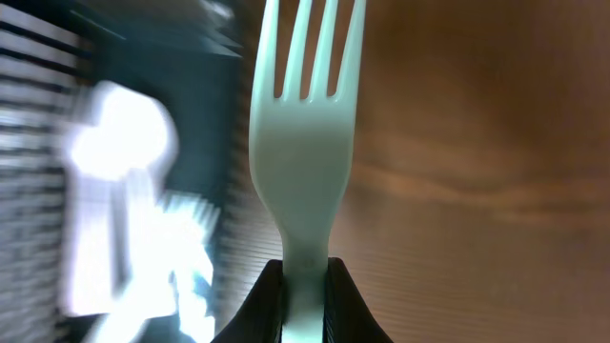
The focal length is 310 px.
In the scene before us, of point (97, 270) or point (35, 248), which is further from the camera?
point (97, 270)

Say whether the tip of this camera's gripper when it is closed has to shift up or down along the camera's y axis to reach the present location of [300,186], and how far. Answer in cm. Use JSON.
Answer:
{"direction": "up", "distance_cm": 3.0}

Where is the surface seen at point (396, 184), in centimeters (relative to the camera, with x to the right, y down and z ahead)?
(6.9, 1.1, 22.9)

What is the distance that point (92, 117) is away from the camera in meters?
0.210

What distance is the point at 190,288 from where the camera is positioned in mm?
229

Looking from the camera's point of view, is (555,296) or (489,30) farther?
(555,296)

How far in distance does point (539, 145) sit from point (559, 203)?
0.157 ft

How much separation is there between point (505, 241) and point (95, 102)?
1.032 feet

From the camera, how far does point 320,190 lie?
0.097 metres

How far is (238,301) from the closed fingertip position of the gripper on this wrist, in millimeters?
166

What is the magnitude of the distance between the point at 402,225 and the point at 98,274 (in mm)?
229

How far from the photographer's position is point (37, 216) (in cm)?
18.2

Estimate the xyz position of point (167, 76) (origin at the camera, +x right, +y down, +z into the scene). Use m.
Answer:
(-0.094, -0.065, 0.214)

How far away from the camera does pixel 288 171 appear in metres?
0.098

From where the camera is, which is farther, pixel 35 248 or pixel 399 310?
pixel 399 310

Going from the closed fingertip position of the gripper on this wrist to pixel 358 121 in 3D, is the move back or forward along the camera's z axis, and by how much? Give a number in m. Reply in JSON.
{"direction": "forward", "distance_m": 0.129}

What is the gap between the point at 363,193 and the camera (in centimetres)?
23.0

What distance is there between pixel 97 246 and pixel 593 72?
38.0 centimetres

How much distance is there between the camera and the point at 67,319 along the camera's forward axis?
0.724 feet

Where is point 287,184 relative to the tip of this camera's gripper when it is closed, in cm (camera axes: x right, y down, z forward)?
(-0.4, -3.0, 0.2)

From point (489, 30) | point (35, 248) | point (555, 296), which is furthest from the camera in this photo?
point (555, 296)

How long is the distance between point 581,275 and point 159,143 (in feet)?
1.095

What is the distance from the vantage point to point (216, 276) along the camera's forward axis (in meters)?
0.232

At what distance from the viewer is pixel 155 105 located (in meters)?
0.215

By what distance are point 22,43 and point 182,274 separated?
0.167 meters

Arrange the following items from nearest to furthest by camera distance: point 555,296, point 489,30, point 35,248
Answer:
1. point 35,248
2. point 489,30
3. point 555,296

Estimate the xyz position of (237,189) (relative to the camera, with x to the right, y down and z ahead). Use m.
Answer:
(-0.047, 0.014, 0.226)
